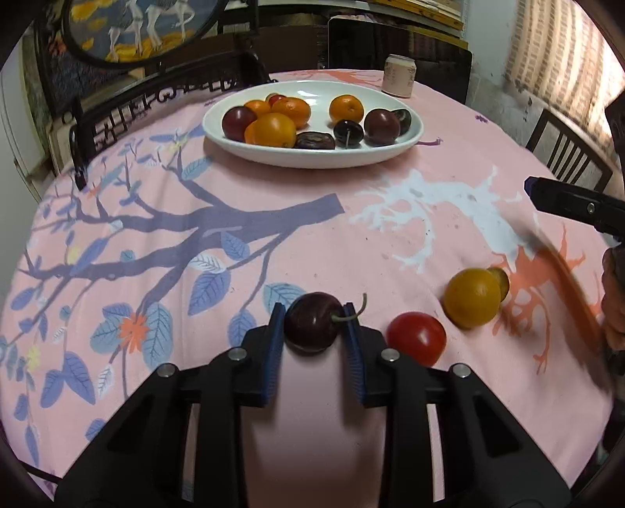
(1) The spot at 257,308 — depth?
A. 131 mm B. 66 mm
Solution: A
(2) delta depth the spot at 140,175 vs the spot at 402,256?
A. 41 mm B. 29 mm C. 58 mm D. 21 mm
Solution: C
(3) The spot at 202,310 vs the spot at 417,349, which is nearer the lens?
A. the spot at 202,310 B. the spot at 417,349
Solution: B
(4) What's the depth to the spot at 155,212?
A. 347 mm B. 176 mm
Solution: B
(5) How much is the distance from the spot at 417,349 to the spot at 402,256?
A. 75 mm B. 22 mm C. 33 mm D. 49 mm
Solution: A
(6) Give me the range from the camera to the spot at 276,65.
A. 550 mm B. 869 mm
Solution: B
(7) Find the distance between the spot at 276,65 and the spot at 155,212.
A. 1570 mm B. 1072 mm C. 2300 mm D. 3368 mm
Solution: B
